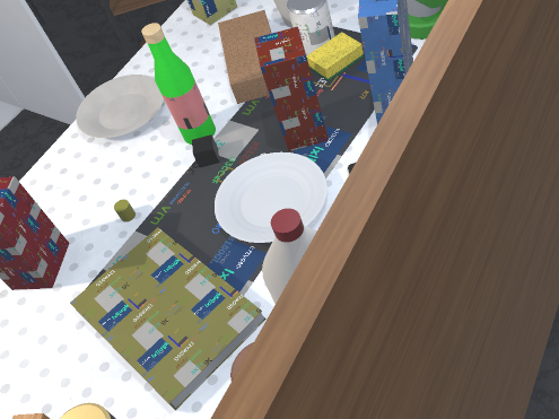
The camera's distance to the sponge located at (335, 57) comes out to 1.24 m.
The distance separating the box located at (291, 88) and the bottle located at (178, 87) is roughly 0.19 m.
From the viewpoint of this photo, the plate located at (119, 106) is 1.34 m away.
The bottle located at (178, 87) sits 1.13 m from the camera.
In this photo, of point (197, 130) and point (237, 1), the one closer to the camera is point (197, 130).
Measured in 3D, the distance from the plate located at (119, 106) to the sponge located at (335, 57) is 0.43 m.
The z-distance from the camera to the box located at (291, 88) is 1.06 m.
